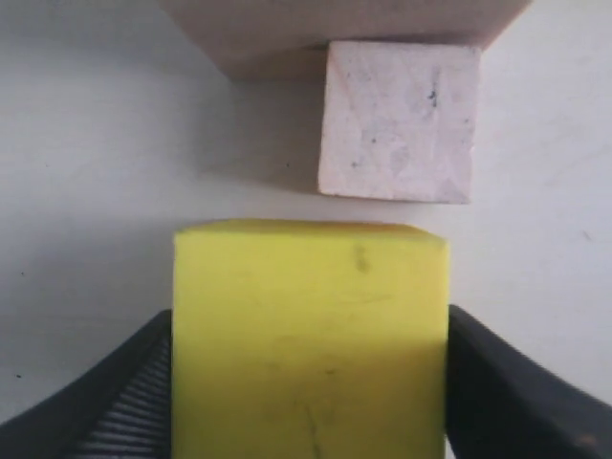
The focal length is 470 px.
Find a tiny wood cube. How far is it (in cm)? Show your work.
Location: (400, 117)
Opposite edges: (393, 198), (405, 44)
Size in pixels = √((405 − 393)² + (198 − 44)²) = 154 px
Real size ≈ 3.9 cm
Depth = focal length × real size / size in pixels = 470 × 3.9 / 154 = 11.9 cm
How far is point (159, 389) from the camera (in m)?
0.103
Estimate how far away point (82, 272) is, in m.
0.172
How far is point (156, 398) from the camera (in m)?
0.101
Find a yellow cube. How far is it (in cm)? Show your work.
Location: (311, 325)
Opposite edges: (173, 339), (446, 339)
Size in pixels = 446 − 173 = 273 px
Real size ≈ 5.7 cm
Depth = focal length × real size / size in pixels = 470 × 5.7 / 273 = 9.8 cm
